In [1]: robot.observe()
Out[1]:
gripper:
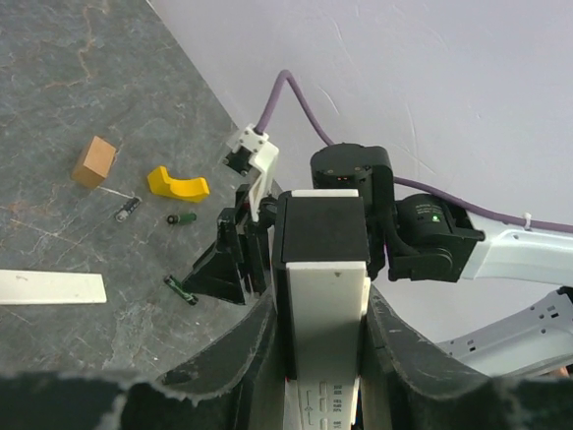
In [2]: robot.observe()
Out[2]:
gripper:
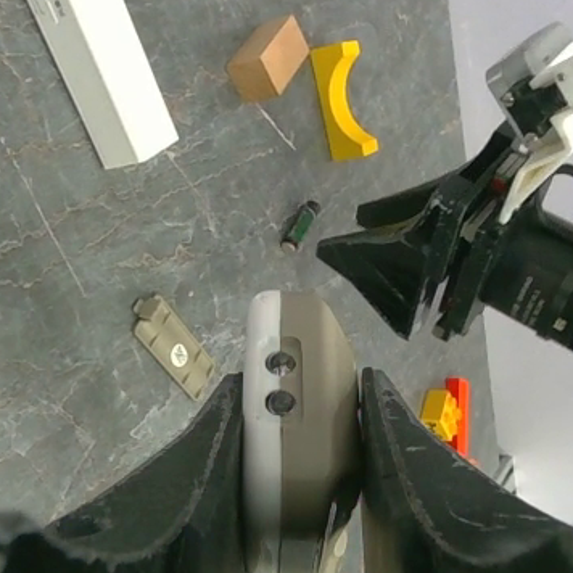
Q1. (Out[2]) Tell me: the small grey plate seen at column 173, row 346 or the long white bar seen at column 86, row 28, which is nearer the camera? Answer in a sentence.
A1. Comparing the small grey plate seen at column 173, row 346 with the long white bar seen at column 86, row 28, the nearer to the camera is the long white bar.

